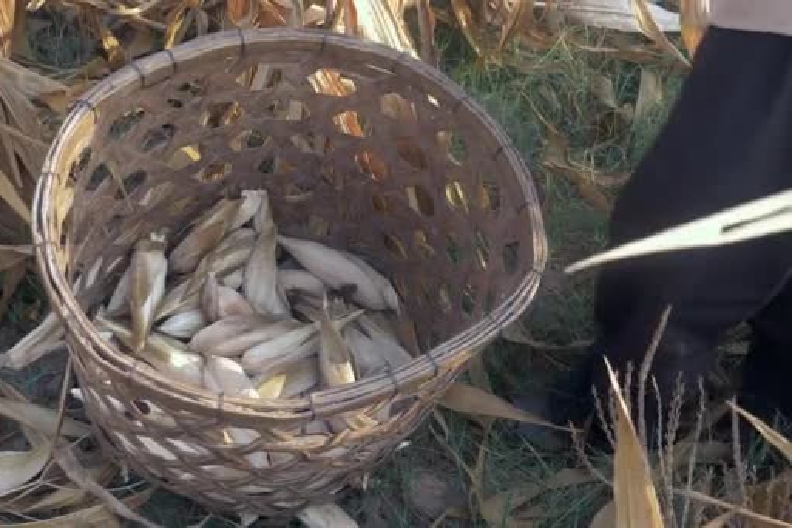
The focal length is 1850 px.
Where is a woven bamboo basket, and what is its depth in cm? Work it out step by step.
Position in the image: (320, 187)
Endpoints: (70, 340), (505, 136)
Apparent size = sqrt((505 - 70)^2 + (340 - 136)^2) = 480 px
Real size ≈ 58.4 cm
Depth = focal length * real size / apparent size = 1850 * 58.4 / 480 = 225.1 cm
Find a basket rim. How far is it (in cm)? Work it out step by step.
Position in the image: (318, 399)
Endpoints: (36, 186), (536, 292)
Apparent size = sqrt((536 - 36)^2 + (292 - 186)^2) = 511 px
Real size ≈ 53.9 cm
Depth = focal length * real size / apparent size = 1850 * 53.9 / 511 = 195.1 cm
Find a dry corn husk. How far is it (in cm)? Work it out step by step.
Position in the image: (145, 286)
Endpoints: (138, 349), (153, 235)
Apparent size = sqrt((153 - 138)^2 + (349 - 235)^2) = 115 px
Real size ≈ 14.3 cm
Depth = focal length * real size / apparent size = 1850 * 14.3 / 115 = 230.0 cm
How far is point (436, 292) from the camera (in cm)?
233.8
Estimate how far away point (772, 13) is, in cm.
181.0
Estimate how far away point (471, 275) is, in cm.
223.7
